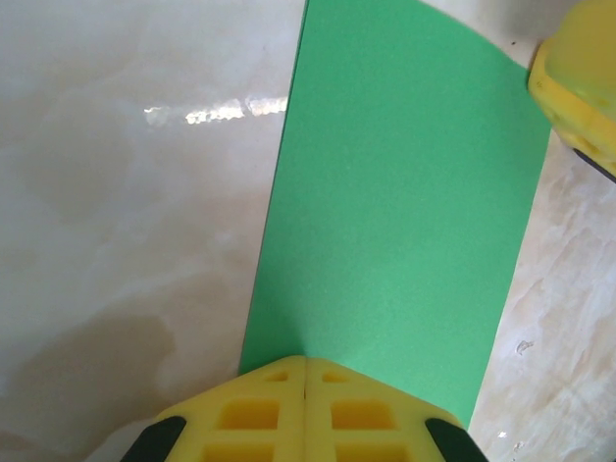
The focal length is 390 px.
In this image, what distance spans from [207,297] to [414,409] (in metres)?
0.042

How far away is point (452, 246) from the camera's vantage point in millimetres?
112

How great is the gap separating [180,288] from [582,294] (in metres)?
0.186

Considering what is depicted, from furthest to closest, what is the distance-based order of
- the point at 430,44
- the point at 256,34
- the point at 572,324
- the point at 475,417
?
the point at 572,324, the point at 475,417, the point at 430,44, the point at 256,34

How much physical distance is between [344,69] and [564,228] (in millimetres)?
120

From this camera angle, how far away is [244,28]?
63 mm

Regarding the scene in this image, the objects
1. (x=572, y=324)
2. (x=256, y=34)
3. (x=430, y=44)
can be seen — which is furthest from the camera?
(x=572, y=324)

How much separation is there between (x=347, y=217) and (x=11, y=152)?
0.200 ft

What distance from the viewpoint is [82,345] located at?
2.50 inches

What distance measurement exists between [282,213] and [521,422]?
7.10 inches

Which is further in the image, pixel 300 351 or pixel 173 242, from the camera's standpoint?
pixel 300 351

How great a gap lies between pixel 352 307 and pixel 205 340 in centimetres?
3.8

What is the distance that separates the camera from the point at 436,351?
124 mm

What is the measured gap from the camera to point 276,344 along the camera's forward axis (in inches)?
3.41

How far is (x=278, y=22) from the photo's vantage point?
0.066 m

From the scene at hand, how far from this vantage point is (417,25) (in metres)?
0.082

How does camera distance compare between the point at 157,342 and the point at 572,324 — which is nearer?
the point at 157,342

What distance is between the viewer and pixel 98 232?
6.0 centimetres

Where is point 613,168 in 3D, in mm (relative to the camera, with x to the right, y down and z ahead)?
(84, -17, 106)

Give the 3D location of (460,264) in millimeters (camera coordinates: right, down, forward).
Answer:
(46, 10, 116)

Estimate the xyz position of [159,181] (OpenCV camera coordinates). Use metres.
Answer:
(-0.024, -0.008, 0.063)

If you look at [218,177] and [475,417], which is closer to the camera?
[218,177]

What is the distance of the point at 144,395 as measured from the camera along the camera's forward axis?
72mm
